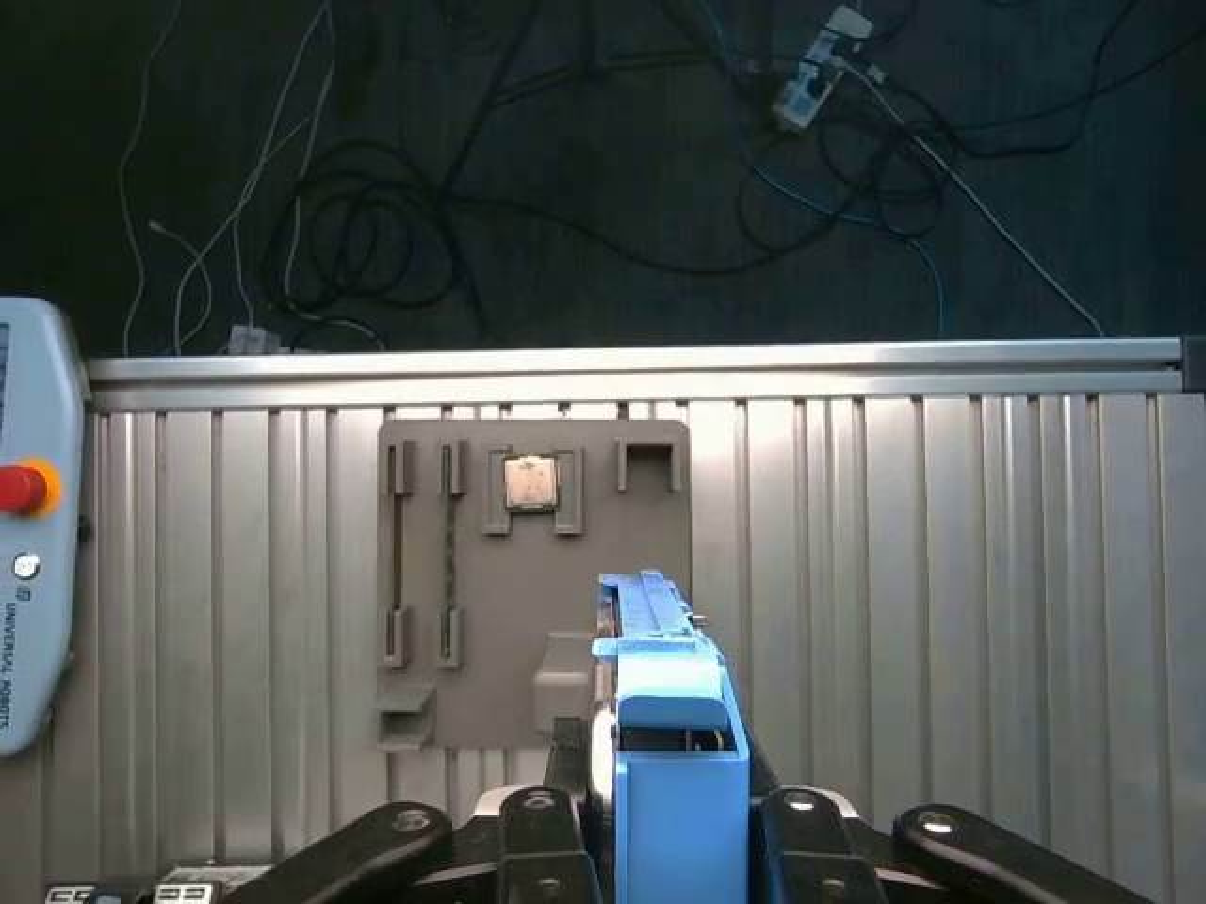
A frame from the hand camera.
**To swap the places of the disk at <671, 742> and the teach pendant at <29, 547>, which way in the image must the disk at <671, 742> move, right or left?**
left

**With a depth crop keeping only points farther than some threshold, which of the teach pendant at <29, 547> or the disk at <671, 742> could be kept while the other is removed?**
the teach pendant

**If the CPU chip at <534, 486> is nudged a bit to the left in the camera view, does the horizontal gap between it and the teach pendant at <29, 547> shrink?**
yes

